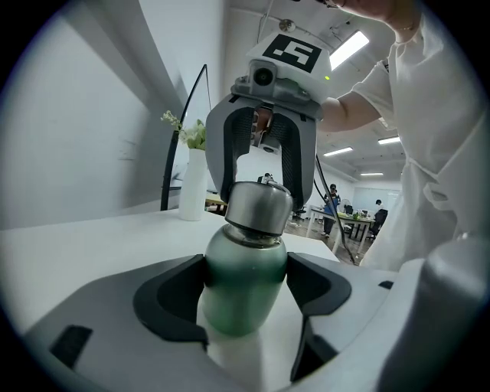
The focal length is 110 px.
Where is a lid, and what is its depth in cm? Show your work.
Pixel: (259, 207)
Edges: (253, 230), (265, 184)
Size in pixels = √((265 - 253)² + (230 - 184)²) = 48 px
Physical size ≈ 3.6 cm
Distance = focal length · physical size / size in pixels = 110 · 3.6 / 48 = 8.2 cm
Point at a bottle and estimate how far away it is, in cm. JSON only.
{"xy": [246, 253], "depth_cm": 8.3}
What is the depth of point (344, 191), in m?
4.79
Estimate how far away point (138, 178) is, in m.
0.66
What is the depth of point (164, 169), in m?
0.99
